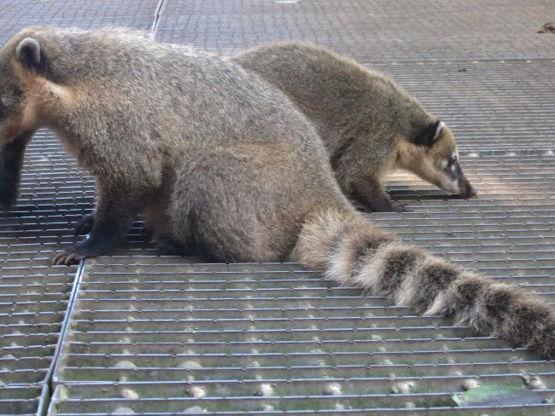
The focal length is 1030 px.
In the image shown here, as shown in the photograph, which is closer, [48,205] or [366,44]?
[48,205]

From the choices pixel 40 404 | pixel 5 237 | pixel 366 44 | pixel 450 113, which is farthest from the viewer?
pixel 366 44

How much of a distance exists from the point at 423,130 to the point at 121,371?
7.42 feet

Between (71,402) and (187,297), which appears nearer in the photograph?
(71,402)

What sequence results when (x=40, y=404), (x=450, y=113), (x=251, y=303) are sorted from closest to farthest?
(x=40, y=404), (x=251, y=303), (x=450, y=113)

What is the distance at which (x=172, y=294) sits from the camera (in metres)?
2.87

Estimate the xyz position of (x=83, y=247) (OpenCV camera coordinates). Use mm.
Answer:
(-593, 122, 3156)

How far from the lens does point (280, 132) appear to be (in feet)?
11.5

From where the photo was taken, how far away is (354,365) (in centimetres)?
244

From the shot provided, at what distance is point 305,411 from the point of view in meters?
2.22

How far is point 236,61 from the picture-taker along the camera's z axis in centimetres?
431

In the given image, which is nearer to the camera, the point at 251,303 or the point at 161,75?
the point at 251,303

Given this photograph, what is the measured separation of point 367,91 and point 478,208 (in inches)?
35.8

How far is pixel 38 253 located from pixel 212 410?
1196mm

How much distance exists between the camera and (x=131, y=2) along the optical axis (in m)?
7.08

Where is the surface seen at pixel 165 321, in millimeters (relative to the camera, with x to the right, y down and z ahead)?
(-289, 295, 2663)

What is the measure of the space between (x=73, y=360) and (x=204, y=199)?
94cm

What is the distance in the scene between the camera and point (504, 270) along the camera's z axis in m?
3.03

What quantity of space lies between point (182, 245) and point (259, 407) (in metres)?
1.10

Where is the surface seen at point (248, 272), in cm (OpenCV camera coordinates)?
(-9, 19, 308)

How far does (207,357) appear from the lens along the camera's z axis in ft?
8.07

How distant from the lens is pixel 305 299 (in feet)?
9.35

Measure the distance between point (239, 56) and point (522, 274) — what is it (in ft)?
6.10
